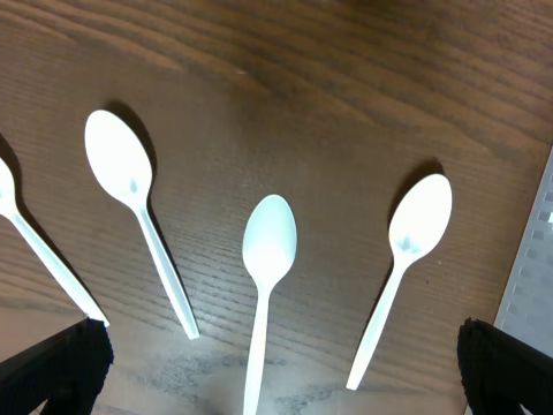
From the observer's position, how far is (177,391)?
0.908ft

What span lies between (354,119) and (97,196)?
18.6 cm

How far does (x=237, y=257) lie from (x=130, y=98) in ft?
0.43

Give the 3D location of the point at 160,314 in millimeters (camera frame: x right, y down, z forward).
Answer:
(-84, 77, 270)

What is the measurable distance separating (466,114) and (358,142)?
7.8cm

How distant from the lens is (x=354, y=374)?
0.28 meters

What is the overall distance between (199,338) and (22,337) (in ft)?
0.42

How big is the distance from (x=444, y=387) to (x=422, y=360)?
0.095ft

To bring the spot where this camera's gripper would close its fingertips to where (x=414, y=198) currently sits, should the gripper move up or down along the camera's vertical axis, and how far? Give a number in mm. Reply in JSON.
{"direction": "up", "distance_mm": 40}

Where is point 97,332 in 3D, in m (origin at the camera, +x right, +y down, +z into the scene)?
(-0.044, 0.031, 0.091)

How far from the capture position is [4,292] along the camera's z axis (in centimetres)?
26.6

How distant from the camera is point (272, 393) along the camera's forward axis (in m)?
0.28

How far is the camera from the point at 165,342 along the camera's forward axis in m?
0.27

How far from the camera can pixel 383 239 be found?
10.53 inches

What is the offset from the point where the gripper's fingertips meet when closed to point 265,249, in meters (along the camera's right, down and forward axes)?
(-0.007, -0.005, 0.165)

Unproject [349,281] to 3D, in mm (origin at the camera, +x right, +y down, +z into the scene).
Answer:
(53, 54, 270)

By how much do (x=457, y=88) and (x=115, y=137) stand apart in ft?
0.77

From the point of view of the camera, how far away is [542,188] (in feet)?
0.86

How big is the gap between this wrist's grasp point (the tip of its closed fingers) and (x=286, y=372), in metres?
0.20

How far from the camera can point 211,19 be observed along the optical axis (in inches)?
9.81

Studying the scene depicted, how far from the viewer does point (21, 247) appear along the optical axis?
263mm

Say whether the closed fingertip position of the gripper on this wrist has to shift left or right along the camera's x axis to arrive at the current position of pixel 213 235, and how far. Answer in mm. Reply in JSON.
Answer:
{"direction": "left", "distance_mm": 44}
